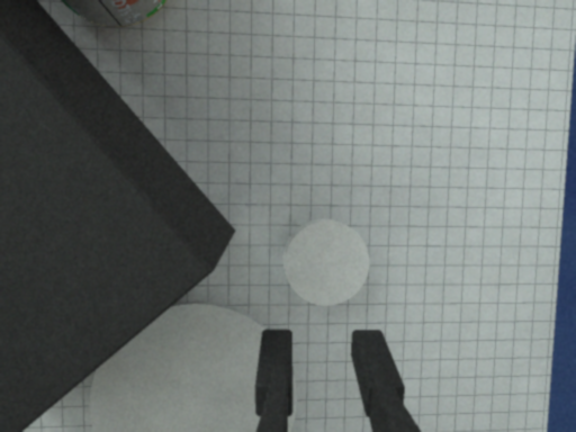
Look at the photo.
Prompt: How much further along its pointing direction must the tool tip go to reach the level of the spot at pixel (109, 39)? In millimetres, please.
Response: 69 mm

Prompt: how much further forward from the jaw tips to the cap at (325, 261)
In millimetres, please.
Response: 46 mm

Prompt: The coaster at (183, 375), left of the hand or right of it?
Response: Left

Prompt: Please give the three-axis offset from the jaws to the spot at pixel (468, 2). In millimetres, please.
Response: 71 mm right, 118 mm up, 86 mm forward

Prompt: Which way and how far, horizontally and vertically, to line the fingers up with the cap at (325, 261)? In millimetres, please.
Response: 5 mm right, 9 mm up

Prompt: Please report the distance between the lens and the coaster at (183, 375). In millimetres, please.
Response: 166 mm

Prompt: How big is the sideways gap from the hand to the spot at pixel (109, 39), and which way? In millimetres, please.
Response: 87 mm left

